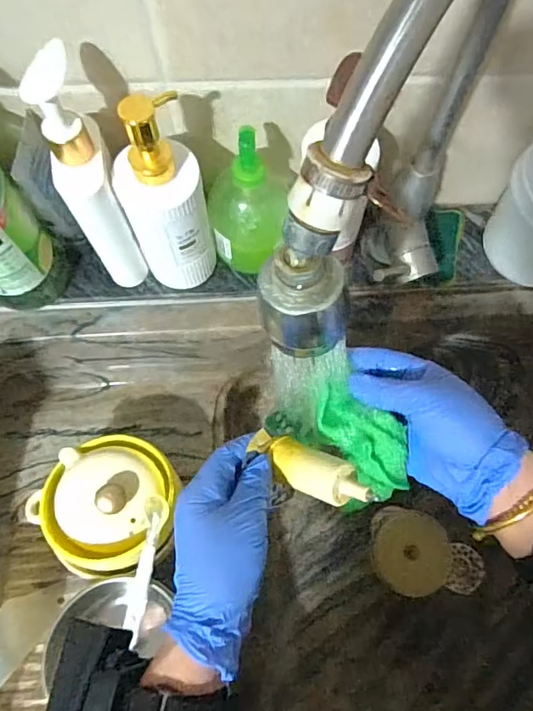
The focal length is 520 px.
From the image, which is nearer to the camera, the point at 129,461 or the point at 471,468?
the point at 471,468

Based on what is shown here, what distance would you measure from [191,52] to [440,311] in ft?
1.157

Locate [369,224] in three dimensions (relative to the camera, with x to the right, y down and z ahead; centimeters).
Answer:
(11.4, -14.2, 56.5)

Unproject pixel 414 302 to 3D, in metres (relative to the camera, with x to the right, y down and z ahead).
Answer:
(0.167, -0.058, 0.571)

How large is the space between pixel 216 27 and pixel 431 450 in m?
0.353

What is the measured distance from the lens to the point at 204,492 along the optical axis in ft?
1.068

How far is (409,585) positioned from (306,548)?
13.7 centimetres

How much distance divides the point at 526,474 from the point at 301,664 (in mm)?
446

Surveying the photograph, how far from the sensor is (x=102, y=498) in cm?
49.9

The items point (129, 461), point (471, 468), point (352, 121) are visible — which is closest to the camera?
point (352, 121)

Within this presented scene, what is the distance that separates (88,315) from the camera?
1.935 ft

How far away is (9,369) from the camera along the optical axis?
1.999 feet

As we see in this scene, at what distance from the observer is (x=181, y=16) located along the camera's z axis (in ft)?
1.309

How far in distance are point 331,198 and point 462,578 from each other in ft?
1.992

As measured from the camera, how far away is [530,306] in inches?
23.04

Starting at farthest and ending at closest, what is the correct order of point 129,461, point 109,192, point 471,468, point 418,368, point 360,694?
1. point 360,694
2. point 129,461
3. point 109,192
4. point 418,368
5. point 471,468

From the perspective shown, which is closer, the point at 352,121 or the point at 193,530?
the point at 352,121

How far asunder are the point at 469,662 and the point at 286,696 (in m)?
0.231

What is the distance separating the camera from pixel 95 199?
446 mm

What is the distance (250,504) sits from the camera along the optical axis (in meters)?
0.325

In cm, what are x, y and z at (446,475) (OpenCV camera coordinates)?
(11.2, 7.5, 31.1)

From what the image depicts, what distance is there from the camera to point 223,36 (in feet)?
1.362

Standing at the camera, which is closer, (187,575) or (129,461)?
(187,575)
